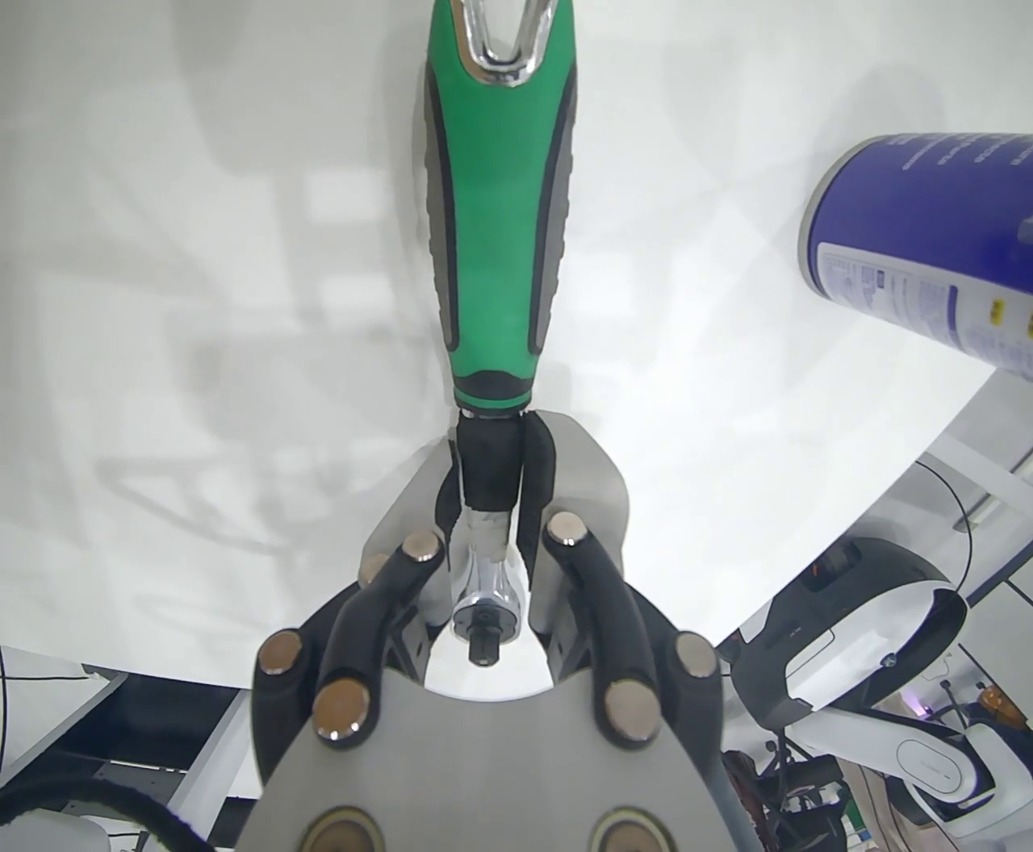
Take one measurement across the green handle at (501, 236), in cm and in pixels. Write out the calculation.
True span ≈ 6.6 cm
Edge pixels: (501, 73), (501, 414)
Apparent span = 414 - 73 = 341 px
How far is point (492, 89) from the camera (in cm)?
5.6
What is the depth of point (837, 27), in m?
0.08
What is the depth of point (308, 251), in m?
0.10
